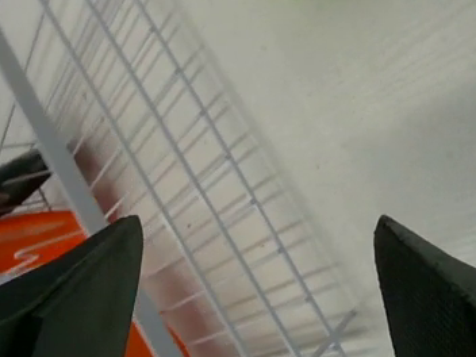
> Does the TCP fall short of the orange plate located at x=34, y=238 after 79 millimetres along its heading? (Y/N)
Y
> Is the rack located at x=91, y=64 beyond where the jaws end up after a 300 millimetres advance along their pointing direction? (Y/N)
N
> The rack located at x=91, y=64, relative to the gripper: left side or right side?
For the rack located at x=91, y=64, it's left.
